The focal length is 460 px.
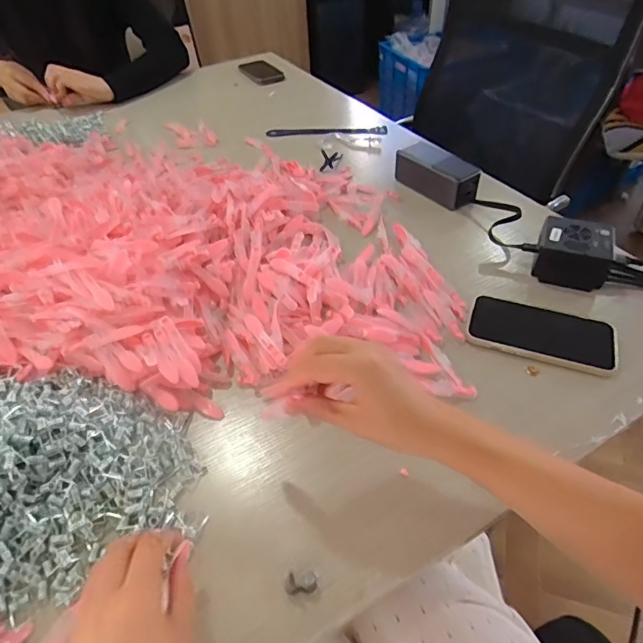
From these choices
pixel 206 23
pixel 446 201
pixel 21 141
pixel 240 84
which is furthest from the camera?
pixel 206 23

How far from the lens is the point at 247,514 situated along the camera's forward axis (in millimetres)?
400

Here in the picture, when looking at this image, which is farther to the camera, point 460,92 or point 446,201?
point 460,92

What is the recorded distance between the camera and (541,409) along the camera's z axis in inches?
17.86

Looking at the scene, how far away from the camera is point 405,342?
1.572 ft

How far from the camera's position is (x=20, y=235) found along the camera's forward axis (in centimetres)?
56.7

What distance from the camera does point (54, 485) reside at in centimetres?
38.9

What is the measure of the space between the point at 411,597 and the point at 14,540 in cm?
32.1

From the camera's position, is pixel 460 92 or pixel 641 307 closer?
pixel 641 307

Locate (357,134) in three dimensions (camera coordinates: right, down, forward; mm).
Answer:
(63, -332, 817)

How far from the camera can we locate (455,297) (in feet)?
1.712

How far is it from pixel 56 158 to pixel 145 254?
1.228ft

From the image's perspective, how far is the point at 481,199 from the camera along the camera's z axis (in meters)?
0.656

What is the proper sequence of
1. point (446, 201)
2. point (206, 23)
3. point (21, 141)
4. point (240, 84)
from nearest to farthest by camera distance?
point (446, 201), point (21, 141), point (240, 84), point (206, 23)

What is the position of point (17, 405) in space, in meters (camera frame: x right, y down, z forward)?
(-0.269, 0.075, 0.408)

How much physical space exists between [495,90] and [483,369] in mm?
1620

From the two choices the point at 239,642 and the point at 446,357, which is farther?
the point at 446,357

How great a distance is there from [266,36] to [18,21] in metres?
1.474

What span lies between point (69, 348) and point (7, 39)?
1.026 meters

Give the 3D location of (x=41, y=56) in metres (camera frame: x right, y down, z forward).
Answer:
(-0.673, -0.636, 1.109)

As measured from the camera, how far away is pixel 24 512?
37.5cm

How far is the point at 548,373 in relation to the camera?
0.466 metres

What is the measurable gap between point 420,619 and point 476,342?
10.20 inches
